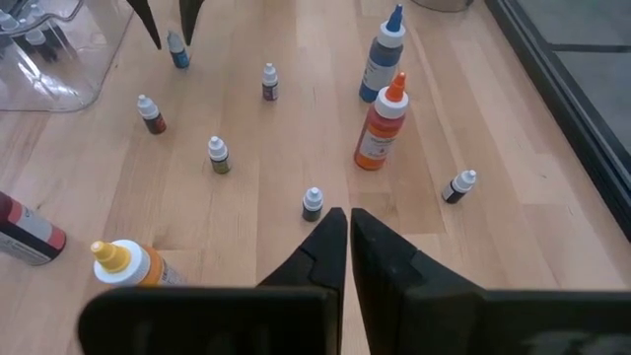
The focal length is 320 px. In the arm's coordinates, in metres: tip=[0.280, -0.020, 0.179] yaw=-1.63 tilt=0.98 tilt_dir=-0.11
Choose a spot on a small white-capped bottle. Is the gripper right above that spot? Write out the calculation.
Small white-capped bottle: at (218, 148)
Where the gripper would land: (310, 332)
Error right in the image ≈ -0.093 m
Error up in the image ≈ 0.151 m
Image right, in the arm's axes = (cos(yaw), sin(yaw)) = (cos(-1.63), sin(-1.63)) = (-0.059, -0.998)
Image up, in the arm's axes = (-sin(yaw), cos(yaw)) = (0.998, -0.059)
Move = error right · image right + error up · image up = -0.093 · (-0.059, -0.998) + 0.151 · (0.998, -0.059) = (0.156, 0.084) m
Goal = tip + move = (0.280, -0.020) + (0.156, 0.084) = (0.436, 0.064) m
Distance to move = √(0.156² + 0.084²) = 0.177 m
Lined up (within 0.02 m)? 0.177 ≥ 0.02, so no
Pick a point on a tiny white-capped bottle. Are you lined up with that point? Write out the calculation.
Tiny white-capped bottle: at (270, 77)
Where the gripper would land: (310, 332)
Error right in the image ≈ -0.051 m
Error up in the image ≈ 0.258 m
Image right, in the arm's axes = (cos(yaw), sin(yaw)) = (cos(-1.63), sin(-1.63)) = (-0.059, -0.998)
Image up, in the arm's axes = (-sin(yaw), cos(yaw)) = (0.998, -0.059)
Move = error right · image right + error up · image up = -0.051 · (-0.059, -0.998) + 0.258 · (0.998, -0.059) = (0.260, 0.036) m
Goal = tip + move = (0.280, -0.020) + (0.260, 0.036) = (0.540, 0.016) m
Distance to move = √(0.260² + 0.036²) = 0.262 m
Lined up (within 0.02 m)? 0.262 ≥ 0.02, so no
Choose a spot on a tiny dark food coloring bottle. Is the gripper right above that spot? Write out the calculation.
Tiny dark food coloring bottle: at (460, 185)
Where the gripper would land: (310, 332)
Error right in the image ≈ 0.144 m
Error up in the image ≈ 0.126 m
Image right, in the arm's axes = (cos(yaw), sin(yaw)) = (cos(-1.63), sin(-1.63)) = (-0.059, -0.998)
Image up, in the arm's axes = (-sin(yaw), cos(yaw)) = (0.998, -0.059)
Move = error right · image right + error up · image up = 0.144 · (-0.059, -0.998) + 0.126 · (0.998, -0.059) = (0.117, -0.151) m
Goal = tip + move = (0.280, -0.020) + (0.117, -0.151) = (0.397, -0.171) m
Distance to move = √(0.117² + (-0.151)²) = 0.191 m
Lined up (within 0.02 m)? 0.191 ≥ 0.02, so no
